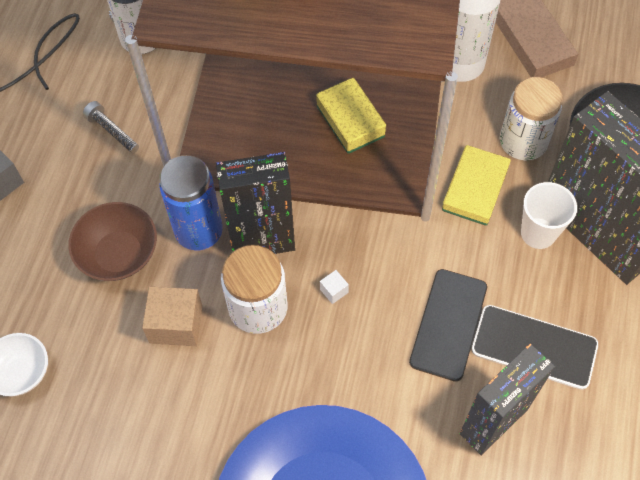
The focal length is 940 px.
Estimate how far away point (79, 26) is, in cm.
146.6
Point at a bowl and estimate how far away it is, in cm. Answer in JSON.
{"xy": [21, 363], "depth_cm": 121.0}
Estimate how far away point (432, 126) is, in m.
1.362
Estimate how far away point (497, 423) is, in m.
1.031
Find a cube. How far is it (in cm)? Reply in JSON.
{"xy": [334, 286], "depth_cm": 122.9}
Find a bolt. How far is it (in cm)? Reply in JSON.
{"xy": [99, 117], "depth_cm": 136.3}
